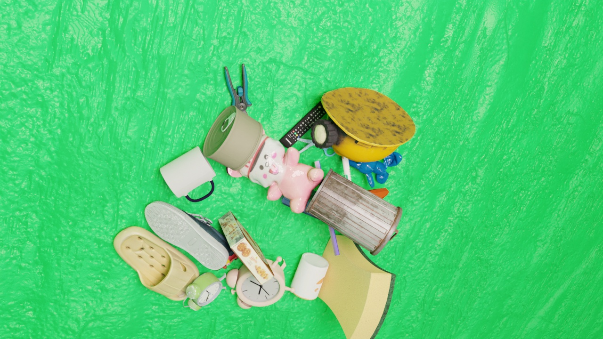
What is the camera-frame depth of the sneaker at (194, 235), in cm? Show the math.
Edge pixels: (146, 206), (228, 259)
Real size parallel to the image plane ≈ 23.4 cm
Size in pixels = √((228 − 146)² + (259 − 206)²) = 98 px
Focal length ≈ 430 px
Depth = focal length × real size ÷ size in pixels = 430 × 23.4 ÷ 98 = 102.7 cm
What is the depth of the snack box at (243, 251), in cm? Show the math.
Edge pixels: (220, 217), (270, 279)
Real size parallel to the image plane ≈ 19.6 cm
Size in pixels = √((270 − 220)² + (279 − 217)²) = 80 px
Depth = focal length × real size ÷ size in pixels = 430 × 19.6 ÷ 80 = 105.3 cm
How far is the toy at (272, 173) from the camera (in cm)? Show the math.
Edge pixels: (227, 167), (300, 213)
Real size parallel to the image plane ≈ 20.2 cm
Size in pixels = √((300 − 227)² + (213 − 167)²) = 86 px
Depth = focal length × real size ÷ size in pixels = 430 × 20.2 ÷ 86 = 101.0 cm
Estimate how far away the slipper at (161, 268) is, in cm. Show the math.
Edge pixels: (114, 237), (187, 285)
Real size parallel to the image plane ≈ 21.1 cm
Size in pixels = √((187 − 114)² + (285 − 237)²) = 87 px
Depth = focal length × real size ÷ size in pixels = 430 × 21.1 ÷ 87 = 104.3 cm
